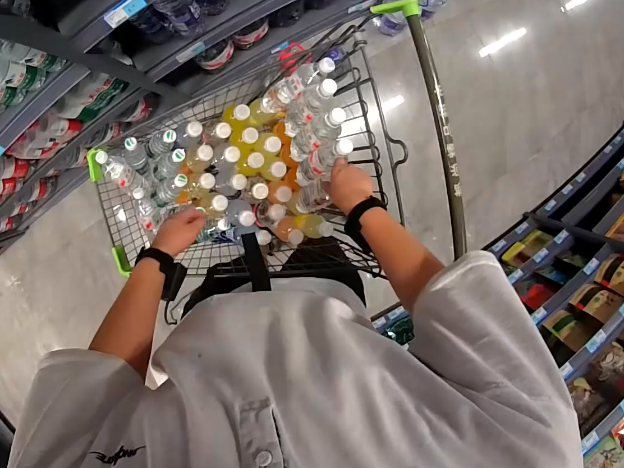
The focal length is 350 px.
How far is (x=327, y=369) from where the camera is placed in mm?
284

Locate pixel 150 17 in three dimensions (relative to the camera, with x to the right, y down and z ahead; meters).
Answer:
(-0.373, -0.509, 0.634)

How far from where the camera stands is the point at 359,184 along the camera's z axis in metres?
0.622

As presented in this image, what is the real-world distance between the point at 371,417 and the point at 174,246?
0.438 meters

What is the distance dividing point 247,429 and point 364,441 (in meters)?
0.080

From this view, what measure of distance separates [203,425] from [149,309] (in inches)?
11.48

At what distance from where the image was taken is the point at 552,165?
5.685ft

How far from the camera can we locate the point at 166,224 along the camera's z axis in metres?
0.574

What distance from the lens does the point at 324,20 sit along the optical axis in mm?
1254

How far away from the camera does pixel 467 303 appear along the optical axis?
349mm

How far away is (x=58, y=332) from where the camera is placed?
168.8 cm

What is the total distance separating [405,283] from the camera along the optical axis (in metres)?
0.462

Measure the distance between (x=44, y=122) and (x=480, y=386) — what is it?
1.142m

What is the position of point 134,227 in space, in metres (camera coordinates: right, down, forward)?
(-0.523, -0.011, 0.929)

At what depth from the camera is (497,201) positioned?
1.683m

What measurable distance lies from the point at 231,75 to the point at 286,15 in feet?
1.118

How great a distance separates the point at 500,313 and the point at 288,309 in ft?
0.809

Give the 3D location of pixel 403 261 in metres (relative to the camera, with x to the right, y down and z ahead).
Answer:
(0.124, 0.039, 0.459)
